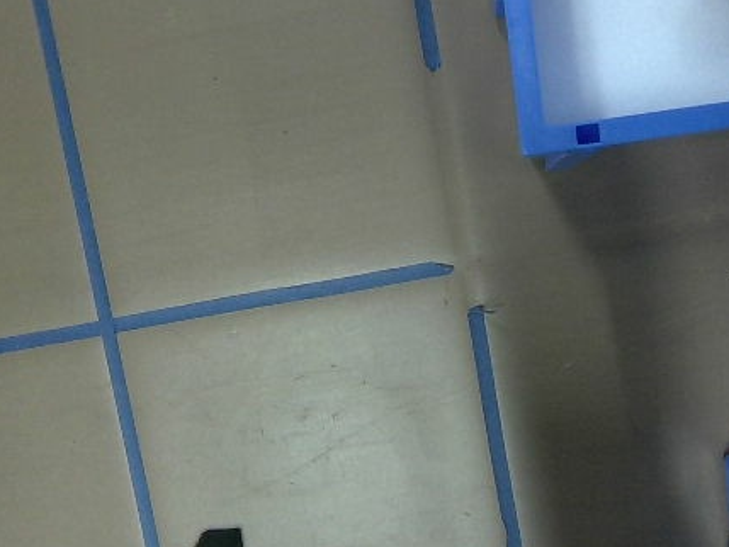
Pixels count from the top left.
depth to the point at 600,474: 19.1 in
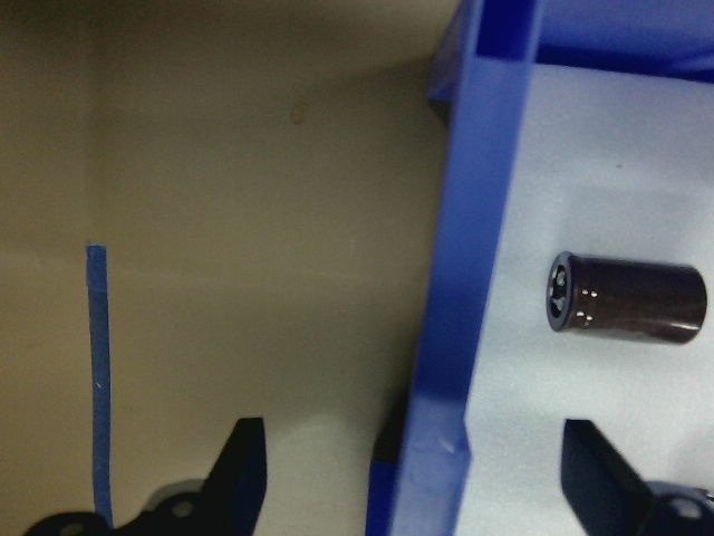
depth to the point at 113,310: 9.1 in
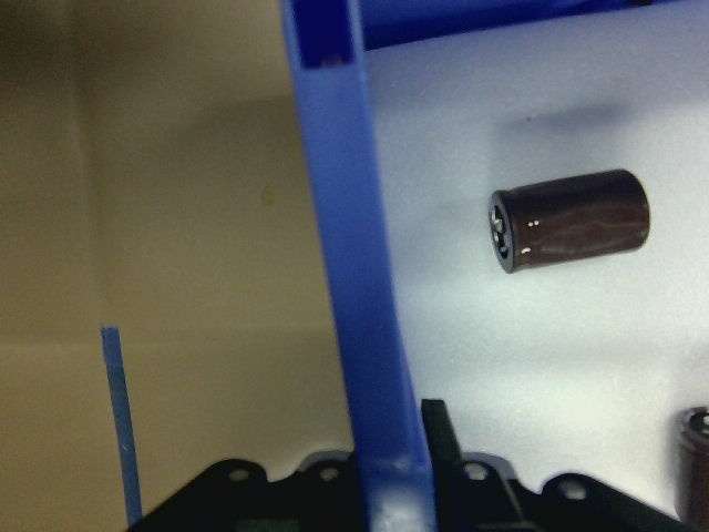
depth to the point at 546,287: 10.1 in
